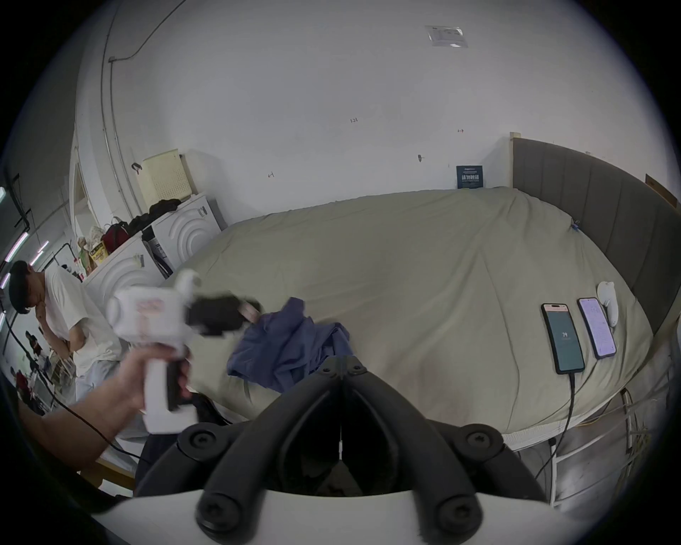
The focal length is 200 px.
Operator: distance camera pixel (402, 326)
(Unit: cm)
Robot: 36.8 centimetres
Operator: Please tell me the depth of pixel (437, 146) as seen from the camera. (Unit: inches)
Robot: 37.0 inches
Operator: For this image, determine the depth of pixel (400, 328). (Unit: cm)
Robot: 36.5 centimetres
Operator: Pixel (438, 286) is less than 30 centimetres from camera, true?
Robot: no
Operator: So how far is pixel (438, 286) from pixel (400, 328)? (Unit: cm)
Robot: 14.3 centimetres
